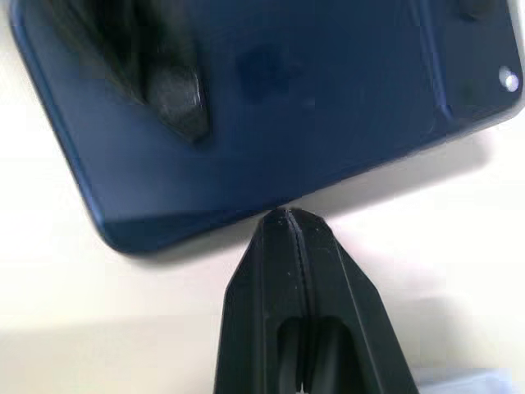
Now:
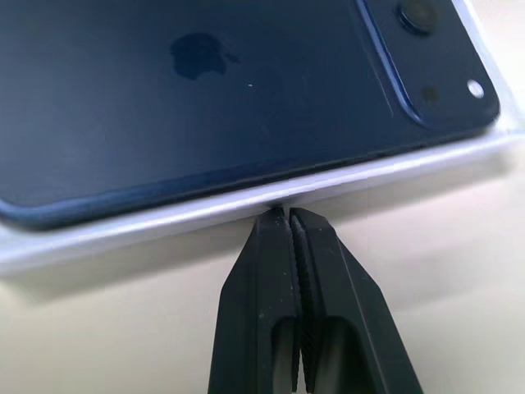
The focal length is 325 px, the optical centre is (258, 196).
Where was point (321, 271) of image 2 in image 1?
on the gripper
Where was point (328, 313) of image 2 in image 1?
on the gripper
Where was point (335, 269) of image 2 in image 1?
on the gripper
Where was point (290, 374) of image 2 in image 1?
on the gripper
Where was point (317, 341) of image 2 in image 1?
on the gripper
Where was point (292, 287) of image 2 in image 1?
on the gripper
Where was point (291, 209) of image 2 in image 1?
on the gripper
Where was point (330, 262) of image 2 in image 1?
on the gripper
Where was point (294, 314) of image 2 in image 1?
on the gripper
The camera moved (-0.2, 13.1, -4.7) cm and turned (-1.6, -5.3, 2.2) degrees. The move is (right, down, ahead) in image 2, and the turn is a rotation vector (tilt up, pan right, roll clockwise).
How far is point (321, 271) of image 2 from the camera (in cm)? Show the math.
Match in image 1: it moves with the camera, so can't triangulate
Estimated depth ≈ 6.5 cm
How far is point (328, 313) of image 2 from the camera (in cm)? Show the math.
Match in image 1: it moves with the camera, so can't triangulate
Estimated depth ≈ 5.7 cm
